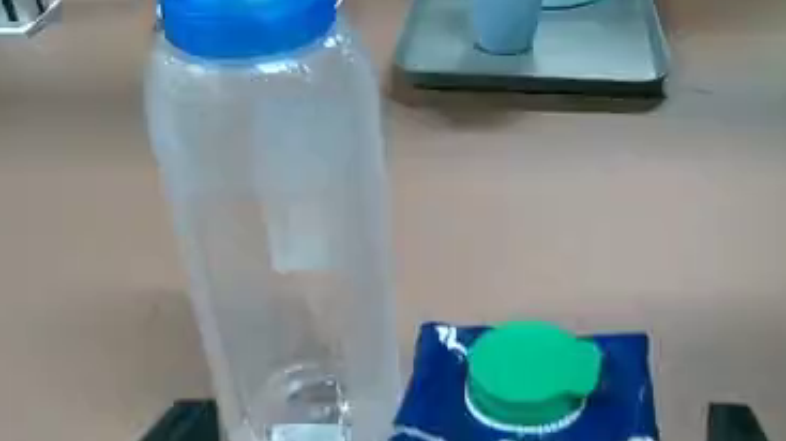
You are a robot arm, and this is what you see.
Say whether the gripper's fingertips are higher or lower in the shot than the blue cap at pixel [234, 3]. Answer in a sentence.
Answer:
The gripper's fingertips are lower in the shot.
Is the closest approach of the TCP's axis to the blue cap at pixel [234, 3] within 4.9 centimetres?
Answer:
No.
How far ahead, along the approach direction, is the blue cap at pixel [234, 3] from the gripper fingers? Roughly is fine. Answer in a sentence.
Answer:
The approach-axis offset between the TCP and the blue cap at pixel [234, 3] is 0.14 metres.
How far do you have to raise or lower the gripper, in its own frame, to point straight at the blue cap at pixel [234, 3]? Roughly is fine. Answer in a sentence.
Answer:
For the arm to point straight at the blue cap at pixel [234, 3], its up/down shift in the end effector's frame is 0.08 metres up.
